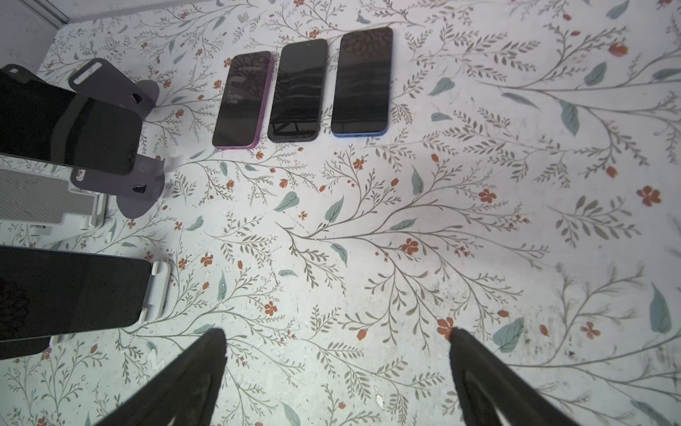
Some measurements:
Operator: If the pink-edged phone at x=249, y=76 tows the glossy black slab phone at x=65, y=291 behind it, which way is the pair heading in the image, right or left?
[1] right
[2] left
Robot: [1]
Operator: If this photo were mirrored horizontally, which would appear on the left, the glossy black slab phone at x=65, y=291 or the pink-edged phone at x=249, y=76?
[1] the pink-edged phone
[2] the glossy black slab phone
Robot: [1]
